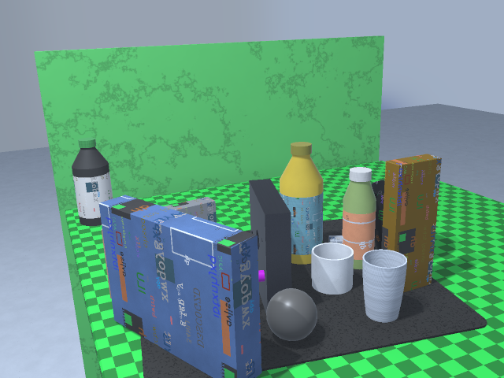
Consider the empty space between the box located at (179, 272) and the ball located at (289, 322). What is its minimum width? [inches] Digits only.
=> 1.7
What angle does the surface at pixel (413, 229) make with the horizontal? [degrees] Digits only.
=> 90
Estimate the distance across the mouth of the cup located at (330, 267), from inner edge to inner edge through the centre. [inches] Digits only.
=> 2.0
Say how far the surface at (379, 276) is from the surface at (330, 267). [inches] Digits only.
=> 3.4
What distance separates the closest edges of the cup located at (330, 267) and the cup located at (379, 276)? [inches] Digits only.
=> 1.5
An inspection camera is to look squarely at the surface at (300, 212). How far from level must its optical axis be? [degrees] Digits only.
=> 0
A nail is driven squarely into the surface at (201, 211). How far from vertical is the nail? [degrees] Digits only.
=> 90
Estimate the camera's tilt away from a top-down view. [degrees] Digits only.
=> 72
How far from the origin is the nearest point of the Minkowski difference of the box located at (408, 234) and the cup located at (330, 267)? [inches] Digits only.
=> 1.4
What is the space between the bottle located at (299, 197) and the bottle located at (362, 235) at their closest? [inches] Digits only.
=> 1.2
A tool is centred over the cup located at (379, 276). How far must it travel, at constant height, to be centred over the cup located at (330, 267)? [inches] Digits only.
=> 3.5
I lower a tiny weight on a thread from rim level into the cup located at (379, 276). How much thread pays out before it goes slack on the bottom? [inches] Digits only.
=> 2.7
